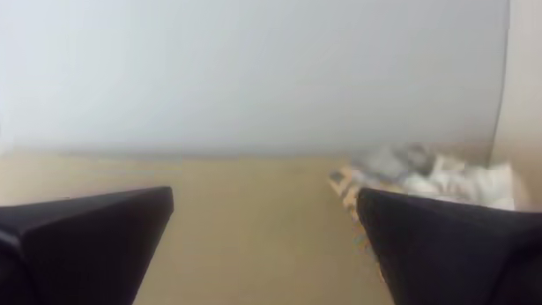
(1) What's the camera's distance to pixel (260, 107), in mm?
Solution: about 732 millimetres
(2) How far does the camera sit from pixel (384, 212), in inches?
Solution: about 3.5 inches
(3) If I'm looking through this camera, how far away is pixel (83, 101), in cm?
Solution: about 74.9 centimetres
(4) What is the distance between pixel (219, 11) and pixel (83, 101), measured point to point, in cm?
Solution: about 48.3 centimetres
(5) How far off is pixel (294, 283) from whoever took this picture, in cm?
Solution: about 32.8 centimetres
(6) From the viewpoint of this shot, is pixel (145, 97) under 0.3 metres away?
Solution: no
